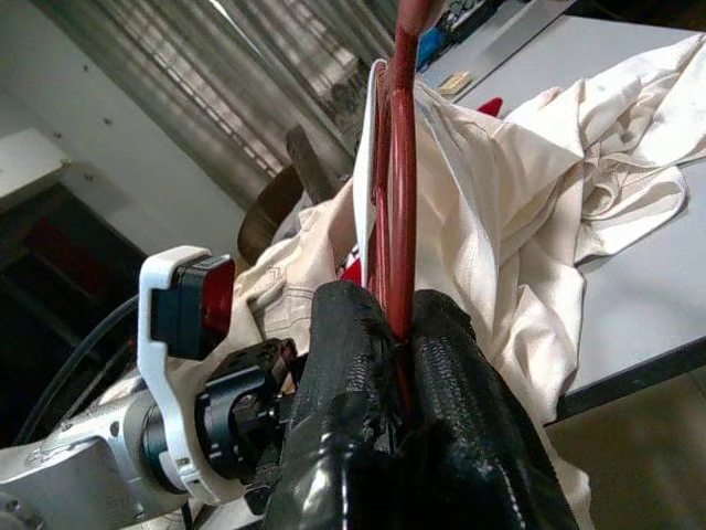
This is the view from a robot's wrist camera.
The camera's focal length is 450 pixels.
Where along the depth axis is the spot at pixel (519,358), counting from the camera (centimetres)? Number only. 21.4
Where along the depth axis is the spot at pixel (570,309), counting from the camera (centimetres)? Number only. 24.1
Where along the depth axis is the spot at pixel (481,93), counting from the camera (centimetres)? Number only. 72.8
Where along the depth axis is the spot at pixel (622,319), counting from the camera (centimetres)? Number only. 22.6
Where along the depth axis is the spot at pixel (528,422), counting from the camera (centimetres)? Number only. 6.2
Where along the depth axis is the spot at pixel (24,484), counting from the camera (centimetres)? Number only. 17.8
